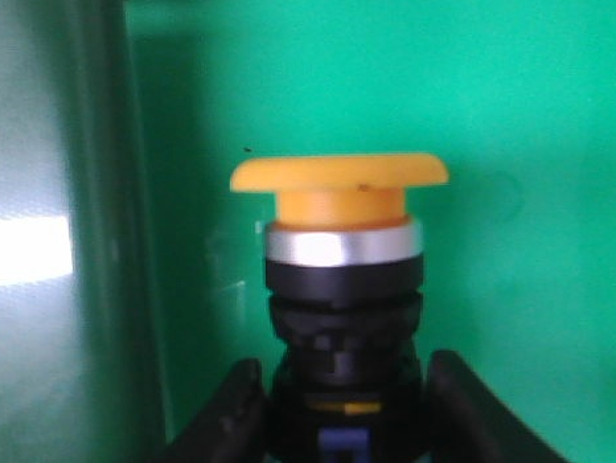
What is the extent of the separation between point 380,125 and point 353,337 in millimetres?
91

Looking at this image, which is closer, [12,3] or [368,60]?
[12,3]

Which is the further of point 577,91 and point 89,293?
point 577,91

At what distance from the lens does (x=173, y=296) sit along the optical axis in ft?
0.59

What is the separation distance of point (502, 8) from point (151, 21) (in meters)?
0.10

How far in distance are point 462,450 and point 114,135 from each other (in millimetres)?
91

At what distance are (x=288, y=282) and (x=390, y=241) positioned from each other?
0.02 metres

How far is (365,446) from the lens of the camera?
0.10 metres

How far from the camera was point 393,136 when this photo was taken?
18.0 cm

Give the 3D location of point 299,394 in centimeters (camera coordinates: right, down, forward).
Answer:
(-0.1, 2.7, 10.6)

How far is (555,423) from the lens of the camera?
0.599 feet

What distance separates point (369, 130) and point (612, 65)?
0.07 m

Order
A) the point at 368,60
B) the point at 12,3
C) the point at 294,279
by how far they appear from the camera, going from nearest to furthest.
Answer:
the point at 294,279 < the point at 12,3 < the point at 368,60

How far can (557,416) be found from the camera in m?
0.18

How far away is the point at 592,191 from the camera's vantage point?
18.3 cm

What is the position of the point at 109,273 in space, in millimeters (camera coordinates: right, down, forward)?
(-39, 8, 131)

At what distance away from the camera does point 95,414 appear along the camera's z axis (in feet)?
0.42

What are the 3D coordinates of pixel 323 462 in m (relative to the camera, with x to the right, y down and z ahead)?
(0.002, 0.036, 0.102)

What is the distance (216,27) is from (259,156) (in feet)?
0.12

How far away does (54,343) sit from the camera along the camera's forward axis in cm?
12.8

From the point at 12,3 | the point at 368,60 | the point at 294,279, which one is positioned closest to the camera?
the point at 294,279

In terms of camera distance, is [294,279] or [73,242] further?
[73,242]

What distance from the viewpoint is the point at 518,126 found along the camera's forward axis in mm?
181
